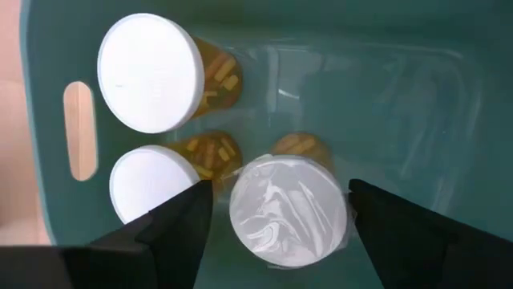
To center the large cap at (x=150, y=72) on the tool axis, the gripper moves 0.05 m to the left and 0.05 m up.
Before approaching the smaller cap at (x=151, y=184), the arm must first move 0.05 m to the left and 0.01 m up.
